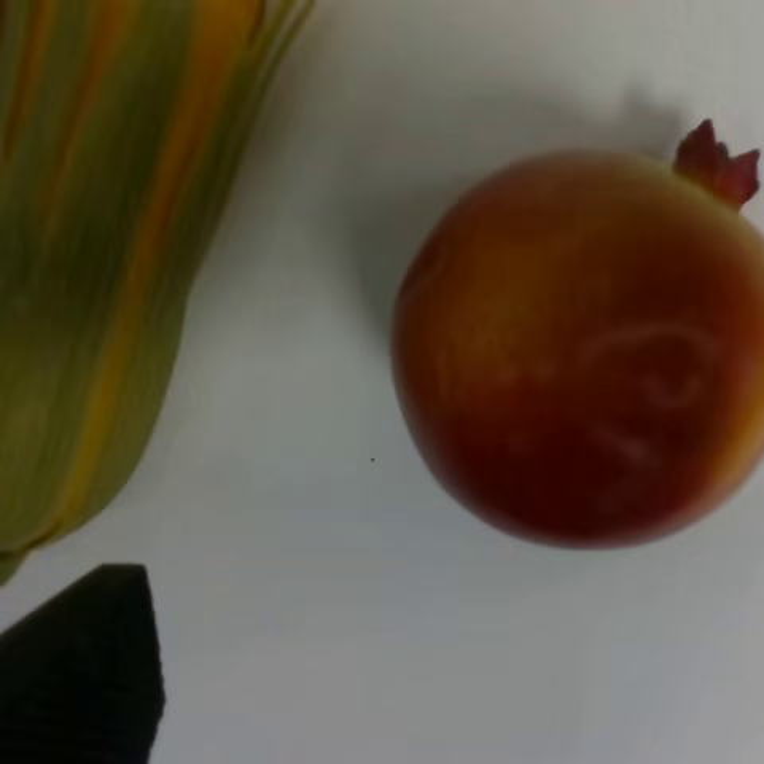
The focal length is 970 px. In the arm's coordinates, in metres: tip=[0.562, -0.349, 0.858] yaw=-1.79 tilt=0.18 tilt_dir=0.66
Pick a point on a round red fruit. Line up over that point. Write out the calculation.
Round red fruit: at (597, 346)
Going straight down, the gripper lands at: (555, 490)
Offset right in the picture ≈ 0.006 m
Offset up in the picture ≈ 0.025 m
Picture right, in the arm's axes = (cos(yaw), sin(yaw)) = (cos(-1.79), sin(-1.79)) = (-0.217, -0.976)
Picture up, in the arm's axes = (-sin(yaw), cos(yaw)) = (0.976, -0.217)
Move = offset right * picture right + offset up * picture up = 0.006 * (-0.217, -0.976) + 0.025 * (0.976, -0.217) = (0.023, -0.011) m
Goal = tip + move = (0.562, -0.349) + (0.023, -0.011) = (0.585, -0.360) m
Length of the move = sqrt(0.023^2 + (-0.011)^2) = 0.025 m
Lined up before moving (within 0.02 m)? 0.025 >= 0.02, so no
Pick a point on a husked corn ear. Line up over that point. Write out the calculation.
Husked corn ear: at (110, 241)
Going straight down, the gripper lands at: (555, 490)
Offset right in the picture ≈ -0.093 m
Offset up in the picture ≈ 0.034 m
Picture right, in the arm's axes = (cos(yaw), sin(yaw)) = (cos(-1.79), sin(-1.79)) = (-0.217, -0.976)
Picture up, in the arm's axes = (-sin(yaw), cos(yaw)) = (0.976, -0.217)
Move = offset right * picture right + offset up * picture up = -0.093 * (-0.217, -0.976) + 0.034 * (0.976, -0.217) = (0.053, 0.083) m
Goal = tip + move = (0.562, -0.349) + (0.053, 0.083) = (0.615, -0.266) m
Length of the move = sqrt(0.053^2 + 0.083^2) = 0.098 m
Lined up before moving (within 0.02 m)? 0.098 >= 0.02, so no
